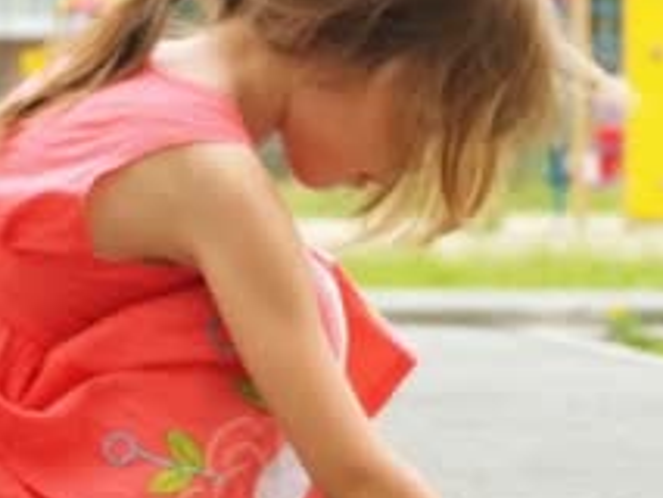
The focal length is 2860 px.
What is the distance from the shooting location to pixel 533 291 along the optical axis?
14200 mm

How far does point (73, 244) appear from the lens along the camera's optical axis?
10.2 ft

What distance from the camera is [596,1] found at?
98.3 ft

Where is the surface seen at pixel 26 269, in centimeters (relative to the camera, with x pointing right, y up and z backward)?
(-33, -2, -316)

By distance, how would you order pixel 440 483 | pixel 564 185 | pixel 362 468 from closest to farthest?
1. pixel 362 468
2. pixel 440 483
3. pixel 564 185

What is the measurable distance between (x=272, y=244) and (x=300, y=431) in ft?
0.65

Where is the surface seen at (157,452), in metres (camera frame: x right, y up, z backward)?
(-0.19, -0.22, -3.10)

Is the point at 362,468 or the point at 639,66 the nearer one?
the point at 362,468

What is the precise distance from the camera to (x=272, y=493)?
10.4ft

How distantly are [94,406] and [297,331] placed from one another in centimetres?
26

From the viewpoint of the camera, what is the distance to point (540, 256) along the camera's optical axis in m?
16.8

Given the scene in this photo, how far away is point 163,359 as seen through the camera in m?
3.12

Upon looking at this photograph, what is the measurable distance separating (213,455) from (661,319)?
9.90 metres

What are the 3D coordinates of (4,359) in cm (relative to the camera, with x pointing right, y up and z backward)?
(-36, -12, -316)

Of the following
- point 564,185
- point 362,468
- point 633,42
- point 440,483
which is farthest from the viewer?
point 564,185

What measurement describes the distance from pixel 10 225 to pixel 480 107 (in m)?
0.53

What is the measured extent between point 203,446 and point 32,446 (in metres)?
0.19

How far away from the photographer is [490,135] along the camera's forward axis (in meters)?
3.13

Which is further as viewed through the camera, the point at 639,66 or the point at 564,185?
the point at 564,185

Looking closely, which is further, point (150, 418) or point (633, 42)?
point (633, 42)

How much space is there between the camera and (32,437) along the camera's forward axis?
3.11 metres

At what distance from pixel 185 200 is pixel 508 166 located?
1.28 ft

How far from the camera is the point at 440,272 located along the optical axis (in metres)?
15.5
